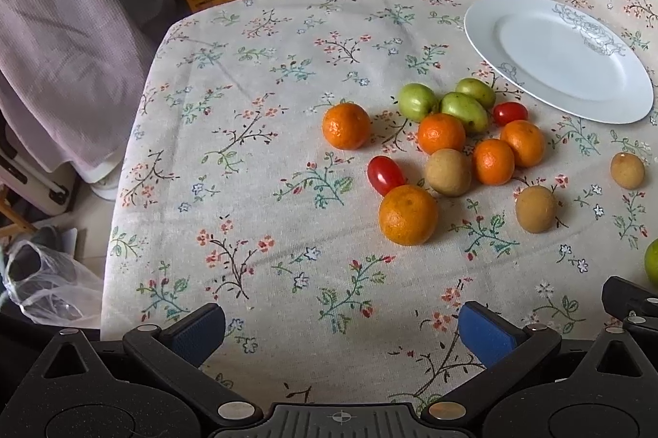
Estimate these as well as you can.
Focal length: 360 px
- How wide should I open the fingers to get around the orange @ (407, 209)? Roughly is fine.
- 3 cm.
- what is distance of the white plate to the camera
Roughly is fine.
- 28 cm.
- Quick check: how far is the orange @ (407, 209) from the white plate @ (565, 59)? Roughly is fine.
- 25 cm.
